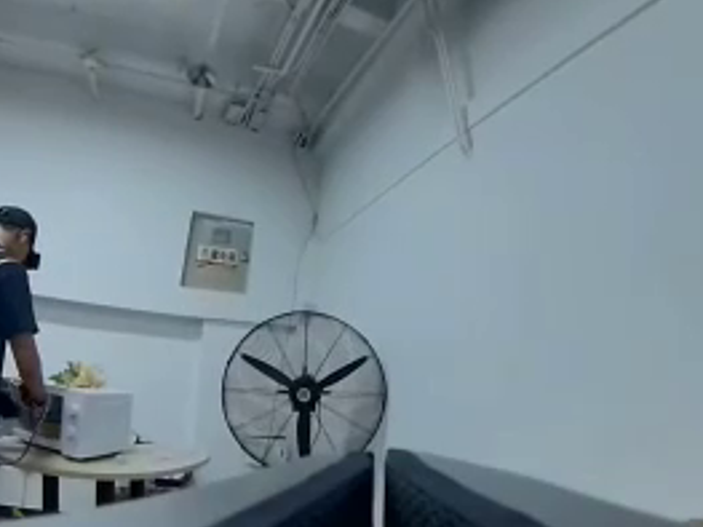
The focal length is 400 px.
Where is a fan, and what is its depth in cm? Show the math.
Location: (300, 383)
Endpoints: (224, 396), (380, 374)
Size in the image = √((380 − 224)² + (396 − 374)²) = 158 px
Physical size ≈ 72.7 cm
Depth = focal length × physical size ÷ size in the image = 400 × 72.7 ÷ 158 = 184.1 cm
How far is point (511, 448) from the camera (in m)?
1.150
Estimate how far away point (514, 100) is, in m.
1.387
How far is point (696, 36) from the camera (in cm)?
80.6
